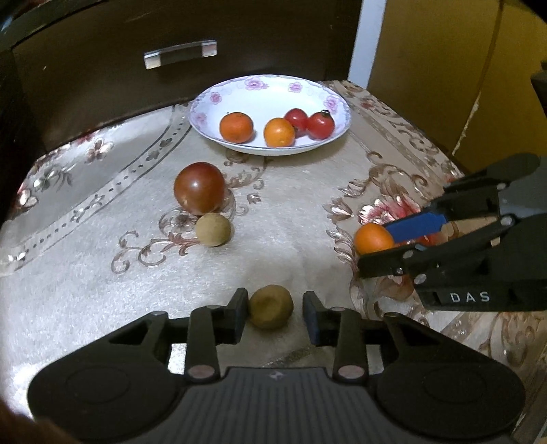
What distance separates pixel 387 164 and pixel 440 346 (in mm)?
238

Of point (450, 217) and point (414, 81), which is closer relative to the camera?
point (450, 217)

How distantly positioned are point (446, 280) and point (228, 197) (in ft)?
0.596

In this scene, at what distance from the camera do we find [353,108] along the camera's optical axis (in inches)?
12.93

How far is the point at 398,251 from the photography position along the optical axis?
14.4 centimetres

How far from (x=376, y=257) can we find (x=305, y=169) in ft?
0.407

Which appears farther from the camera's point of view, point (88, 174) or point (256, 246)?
point (88, 174)

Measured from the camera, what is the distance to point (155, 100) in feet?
0.924

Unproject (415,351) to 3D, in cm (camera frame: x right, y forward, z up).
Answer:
(4.3, 6.4, -3.5)

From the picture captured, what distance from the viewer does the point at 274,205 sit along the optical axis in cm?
21.8

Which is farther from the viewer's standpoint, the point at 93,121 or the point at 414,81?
the point at 414,81

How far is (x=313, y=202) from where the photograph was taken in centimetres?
22.2

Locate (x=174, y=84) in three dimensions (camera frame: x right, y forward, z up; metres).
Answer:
(-0.134, 0.276, 0.204)

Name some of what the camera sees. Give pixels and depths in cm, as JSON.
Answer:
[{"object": "small tan round fruit", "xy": [271, 306], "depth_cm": 14.1}, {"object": "white floral-rimmed plate", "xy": [219, 96], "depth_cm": 28.8}]

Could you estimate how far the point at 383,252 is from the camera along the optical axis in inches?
6.10

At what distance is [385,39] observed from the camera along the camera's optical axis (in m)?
0.648

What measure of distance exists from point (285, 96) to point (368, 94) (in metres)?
0.166

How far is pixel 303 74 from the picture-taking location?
1.114 ft
